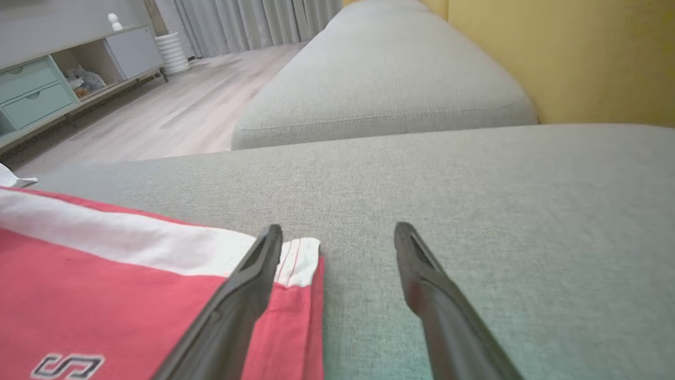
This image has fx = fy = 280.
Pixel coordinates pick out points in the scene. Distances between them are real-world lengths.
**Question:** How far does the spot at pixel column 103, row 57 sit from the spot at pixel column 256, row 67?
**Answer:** Approx. 1.17m.

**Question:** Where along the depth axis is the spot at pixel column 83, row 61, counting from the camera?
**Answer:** Approx. 2.18m.

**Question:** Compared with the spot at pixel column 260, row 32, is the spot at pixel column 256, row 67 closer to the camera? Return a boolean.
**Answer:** True

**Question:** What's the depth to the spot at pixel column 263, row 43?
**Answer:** Approx. 3.35m.

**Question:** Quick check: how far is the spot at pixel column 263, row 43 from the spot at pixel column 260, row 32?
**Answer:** Approx. 0.11m.

